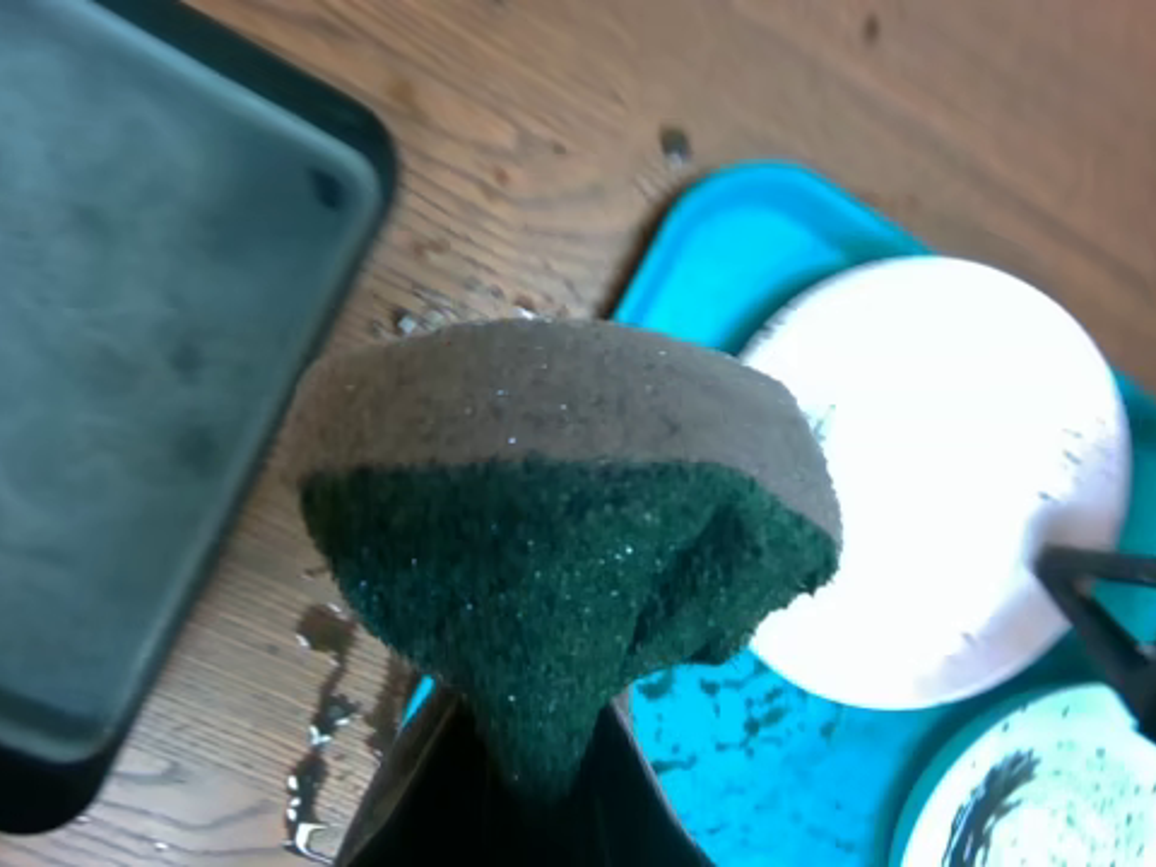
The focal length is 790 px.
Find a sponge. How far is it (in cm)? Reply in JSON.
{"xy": [567, 490], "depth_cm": 6.4}
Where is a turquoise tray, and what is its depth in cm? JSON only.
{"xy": [786, 769], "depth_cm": 34.6}
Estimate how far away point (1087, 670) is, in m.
0.370
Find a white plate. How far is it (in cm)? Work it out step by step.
Location: (947, 376)
Edge pixels: (930, 258), (945, 701)
Size in pixels = sqrt((945 - 930)^2 + (701 - 258)^2) = 443 px
Actual size: about 19.3 cm
Depth = focal length * actual size / size in pixels = 790 * 19.3 / 443 = 34.4 cm
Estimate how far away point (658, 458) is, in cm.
6.5
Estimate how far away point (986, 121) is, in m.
0.335
